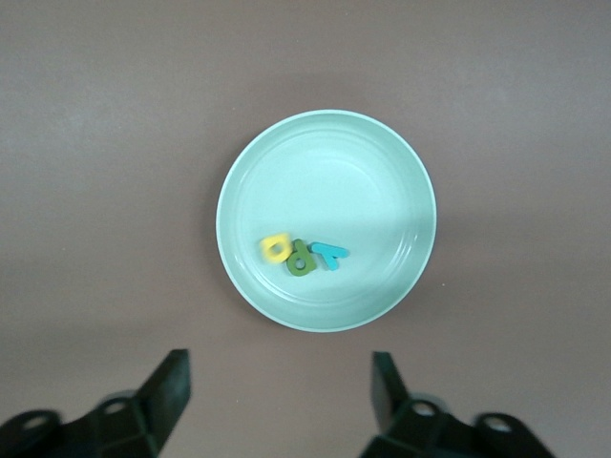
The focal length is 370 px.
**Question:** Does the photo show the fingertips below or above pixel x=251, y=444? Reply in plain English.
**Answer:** In the photo, the fingertips are above pixel x=251, y=444.

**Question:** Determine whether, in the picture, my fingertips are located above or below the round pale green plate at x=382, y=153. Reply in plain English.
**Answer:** In the picture, the fingertips are below the round pale green plate at x=382, y=153.

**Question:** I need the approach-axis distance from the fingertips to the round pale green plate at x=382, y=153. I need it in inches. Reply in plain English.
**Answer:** The approach-axis offset between the TCP and the round pale green plate at x=382, y=153 is 7.2 in.

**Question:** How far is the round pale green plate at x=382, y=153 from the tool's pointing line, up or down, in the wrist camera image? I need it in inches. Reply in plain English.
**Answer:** In the tool frame, the up-or-down offset from the tool line to the round pale green plate at x=382, y=153 is 4.3 in up.

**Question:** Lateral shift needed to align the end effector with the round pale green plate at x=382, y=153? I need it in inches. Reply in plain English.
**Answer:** The left-right offset of the round pale green plate at x=382, y=153 with respect to the end effector is 3.1 in right.

